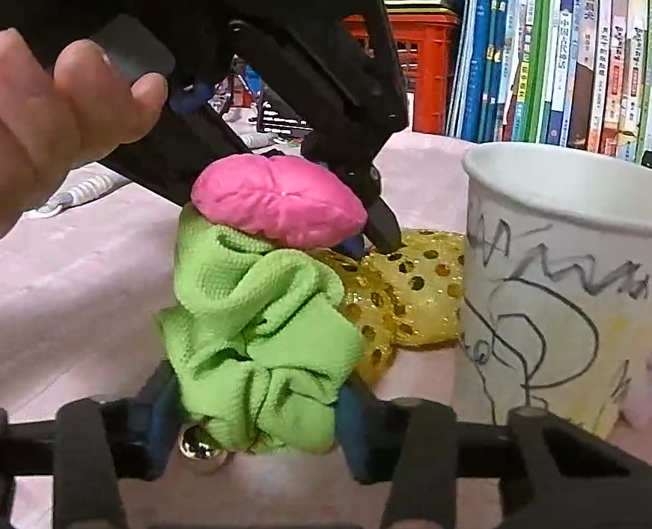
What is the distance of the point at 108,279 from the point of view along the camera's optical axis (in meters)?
0.262

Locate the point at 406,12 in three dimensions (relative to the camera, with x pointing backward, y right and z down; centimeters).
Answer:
(-53.7, 9.0, -26.0)

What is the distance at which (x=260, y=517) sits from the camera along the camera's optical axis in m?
0.145

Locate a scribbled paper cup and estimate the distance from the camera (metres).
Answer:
[570,287], 0.126 metres

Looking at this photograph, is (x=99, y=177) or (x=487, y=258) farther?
(x=99, y=177)

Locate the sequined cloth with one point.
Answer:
(412,279)

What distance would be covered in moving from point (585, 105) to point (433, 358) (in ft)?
1.539

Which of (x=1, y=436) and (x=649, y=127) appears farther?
(x=649, y=127)

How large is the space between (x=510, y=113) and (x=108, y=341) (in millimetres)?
504

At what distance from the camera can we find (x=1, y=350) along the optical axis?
201 millimetres

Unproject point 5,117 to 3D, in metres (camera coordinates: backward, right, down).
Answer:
(-0.090, -0.060, -0.028)

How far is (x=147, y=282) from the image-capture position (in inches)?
10.34

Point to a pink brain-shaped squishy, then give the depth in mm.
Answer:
[280,202], 151 mm

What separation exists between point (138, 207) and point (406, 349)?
0.216 meters

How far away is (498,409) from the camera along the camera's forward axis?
0.502ft

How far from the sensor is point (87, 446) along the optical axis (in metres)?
0.074

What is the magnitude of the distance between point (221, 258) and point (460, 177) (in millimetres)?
355

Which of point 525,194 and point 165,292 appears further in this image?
point 165,292

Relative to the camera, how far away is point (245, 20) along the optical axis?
0.145 metres

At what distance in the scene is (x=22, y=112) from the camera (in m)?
0.092

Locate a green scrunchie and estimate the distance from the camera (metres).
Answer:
[262,331], 0.127 metres
